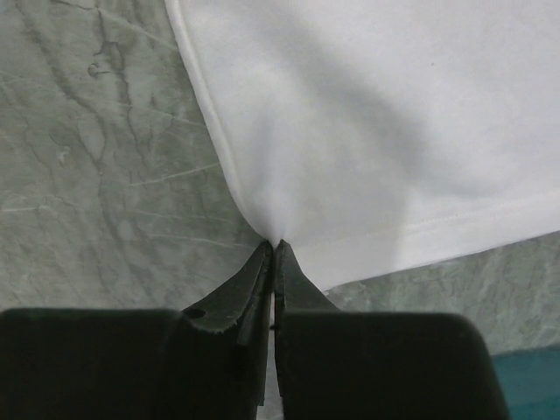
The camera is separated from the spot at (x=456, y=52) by 12.7 centimeters.
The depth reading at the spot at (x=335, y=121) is 13.3 centimeters.
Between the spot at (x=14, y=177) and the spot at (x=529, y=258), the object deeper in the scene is the spot at (x=529, y=258).
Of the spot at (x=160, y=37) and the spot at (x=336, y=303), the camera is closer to the spot at (x=160, y=37).
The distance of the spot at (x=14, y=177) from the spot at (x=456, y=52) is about 16.8 centimeters.
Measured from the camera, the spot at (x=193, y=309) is 7.9 centimeters away.
